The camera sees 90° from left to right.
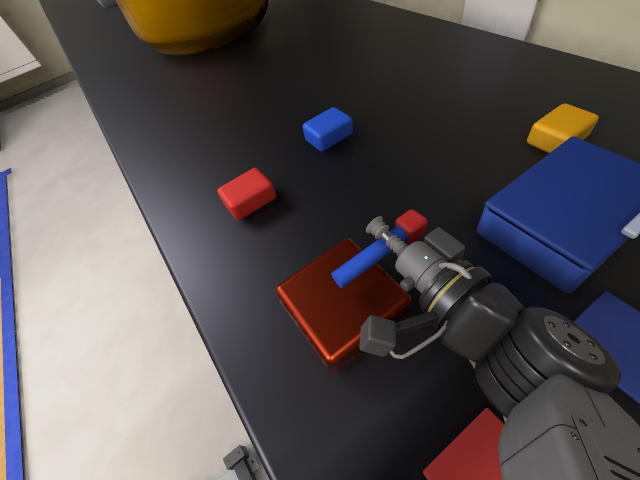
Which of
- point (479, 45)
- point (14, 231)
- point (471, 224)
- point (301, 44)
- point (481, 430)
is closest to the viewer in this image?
point (481, 430)

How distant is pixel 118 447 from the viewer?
1.25 meters

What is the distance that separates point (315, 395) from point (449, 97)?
60.0 centimetres

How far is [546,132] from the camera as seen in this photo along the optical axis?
1.618 ft

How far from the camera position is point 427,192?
50.5 centimetres

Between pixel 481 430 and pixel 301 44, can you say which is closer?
pixel 481 430

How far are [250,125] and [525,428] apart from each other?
0.68 m

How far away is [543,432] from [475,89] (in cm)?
64.6

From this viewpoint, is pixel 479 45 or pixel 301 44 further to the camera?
pixel 301 44

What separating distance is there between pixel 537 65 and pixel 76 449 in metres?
1.93

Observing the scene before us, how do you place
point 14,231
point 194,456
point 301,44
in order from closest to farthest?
1. point 301,44
2. point 194,456
3. point 14,231

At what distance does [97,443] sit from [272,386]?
1.37 meters

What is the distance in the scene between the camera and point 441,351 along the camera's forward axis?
14.27 inches

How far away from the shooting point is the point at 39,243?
6.658 feet

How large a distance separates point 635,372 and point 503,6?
79.8cm

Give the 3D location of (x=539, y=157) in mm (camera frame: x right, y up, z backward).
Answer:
(347, 131, -511)

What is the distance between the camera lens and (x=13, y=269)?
1.93 meters

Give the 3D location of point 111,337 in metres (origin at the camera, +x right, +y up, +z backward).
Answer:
(-0.995, -0.465, -1.541)

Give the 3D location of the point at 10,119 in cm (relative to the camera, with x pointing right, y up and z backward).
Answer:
(-308.0, 119.9, -321.2)

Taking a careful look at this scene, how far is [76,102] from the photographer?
3199mm

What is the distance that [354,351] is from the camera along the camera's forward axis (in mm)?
343

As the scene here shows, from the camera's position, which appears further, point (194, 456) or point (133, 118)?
point (194, 456)

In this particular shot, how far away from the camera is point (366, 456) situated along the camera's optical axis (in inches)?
12.44
